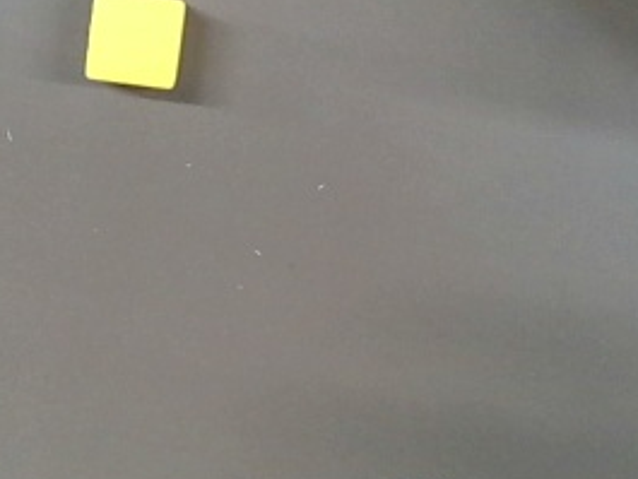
Input: What's the depth of point (x=83, y=30) in this frame (cm)? Digits only.
Output: 53.9
Input: How far is point (x=432, y=311) away from point (x=27, y=388) (cm)? Digits only.
Output: 26.0
Input: Quick one: depth of point (x=429, y=92) (cm)? Digits only.
Output: 56.8
Input: Depth to point (x=542, y=220), please. (Unit: cm) Digits only.
Output: 59.1
Input: Camera-to-point (x=367, y=412) range (cm)? Digits only.
Output: 60.9
Input: Distance between point (x=489, y=85) and point (x=429, y=92) please
(Unit: cm) Digits only.
Output: 3.6
Input: depth from camera for point (x=27, y=388)
(Unit: cm) Digits only.
Output: 58.5
